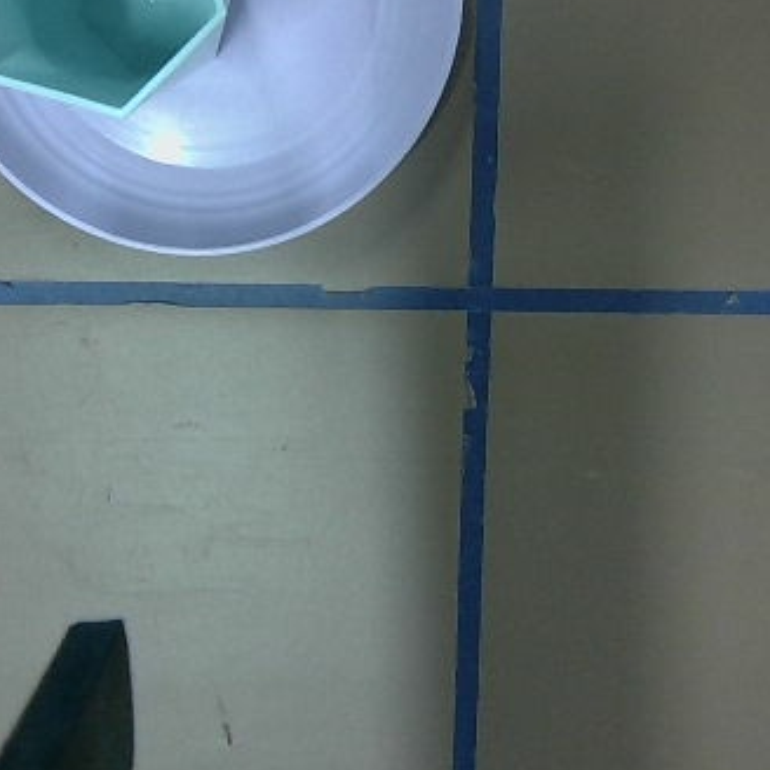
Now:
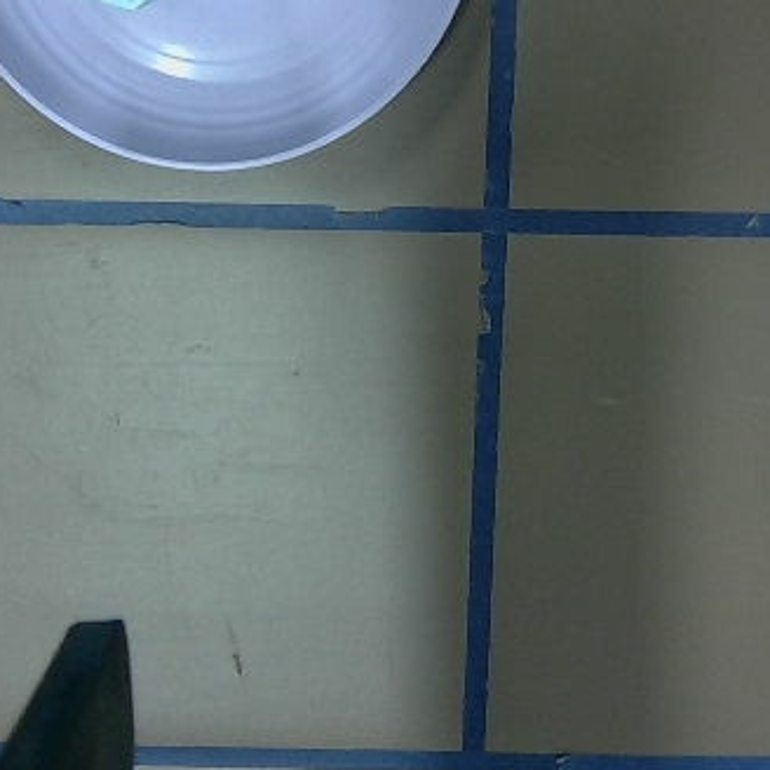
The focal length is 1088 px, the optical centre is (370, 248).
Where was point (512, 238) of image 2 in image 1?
[496, 315]
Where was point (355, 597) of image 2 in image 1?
[344, 669]
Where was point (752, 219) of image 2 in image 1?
[732, 297]
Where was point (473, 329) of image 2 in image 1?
[458, 405]
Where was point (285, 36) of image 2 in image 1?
[272, 122]
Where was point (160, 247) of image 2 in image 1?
[150, 327]
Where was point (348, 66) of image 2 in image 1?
[334, 152]
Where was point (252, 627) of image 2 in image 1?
[242, 699]
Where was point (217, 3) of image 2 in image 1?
[205, 91]
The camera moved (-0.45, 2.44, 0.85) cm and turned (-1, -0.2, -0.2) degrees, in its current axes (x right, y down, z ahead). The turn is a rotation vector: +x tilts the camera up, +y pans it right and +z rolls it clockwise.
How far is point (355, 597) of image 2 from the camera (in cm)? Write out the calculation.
Match in image 1: (344, 669)
Lens distortion: small
Without the rotation = (344, 669) rotated by (1, 0.2, 0.2) degrees = (347, 647)
Disparity in y = 647 − 597 = 50 px
Pixels from centre = 647 − 248 = 399 px
Depth = (focal length × move down − pixels from centre × move ahead) / disparity = (1088 × 2.44 − 399 × 0.85) / 50 = (2654.72 − 339.15) / 50 = 2315.57 / 50 = 46.3 cm
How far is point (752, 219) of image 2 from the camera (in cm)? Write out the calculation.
Match in image 1: (732, 297)
Lens distortion: small
Without the rotation = (732, 297) rotated by (1, 0.2, 0.2) degrees = (736, 279)
Disparity in y = 279 − 219 = 60 px
Pixels from centre = 279 − 248 = 31 px
Depth = (focal length × move down − pixels from centre × move ahead) / disparity = (1088 × 2.44 − 31 × 0.85) / 60 = (2654.72 − 26.35) / 60 = 2628.37 / 60 = 43.8 cm
